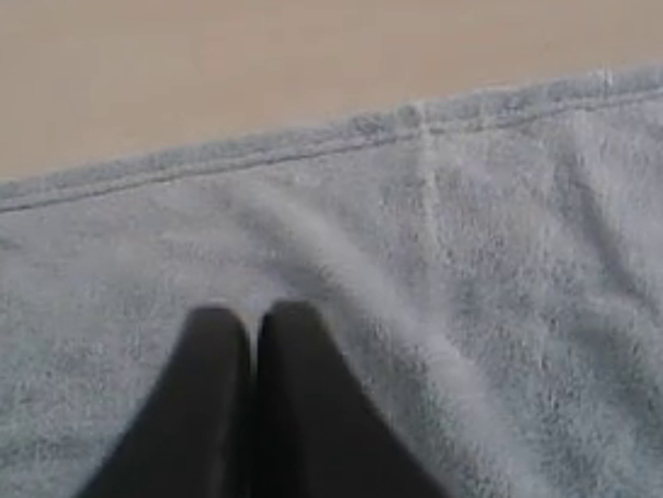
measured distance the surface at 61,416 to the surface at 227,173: 13.6 cm
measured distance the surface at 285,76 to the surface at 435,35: 7.5 cm
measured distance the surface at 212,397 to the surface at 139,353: 34.8 cm
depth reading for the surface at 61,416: 42.3 cm
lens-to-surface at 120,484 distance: 8.5 cm
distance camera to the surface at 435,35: 56.8 cm
